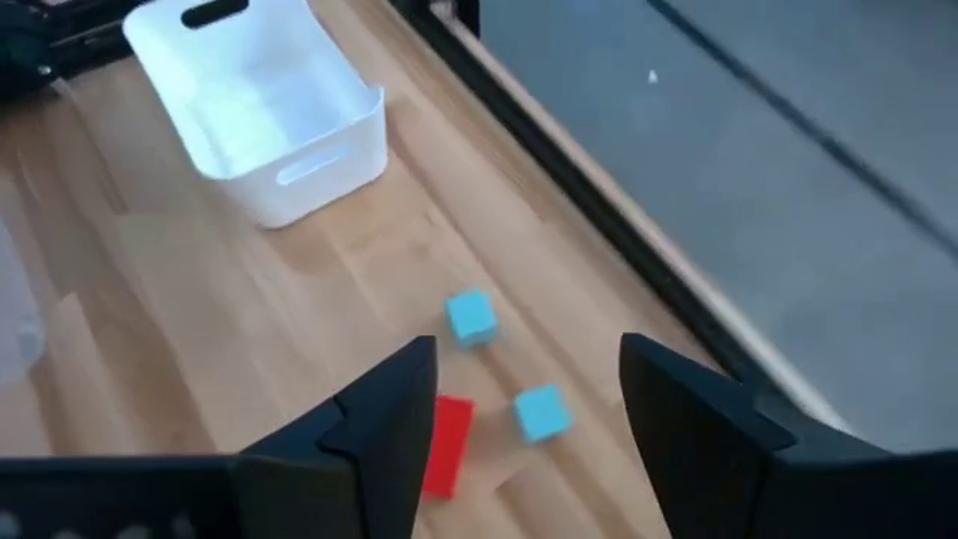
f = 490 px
the small teal block near (x=470, y=313) left/right from fingers: left by 2.4 centimetres
the red block near (x=454, y=409) side relative to gripper (left/right): left
the red block near (x=454, y=409) forward offset from the fingertips along the approach axis: 16.3 centimetres
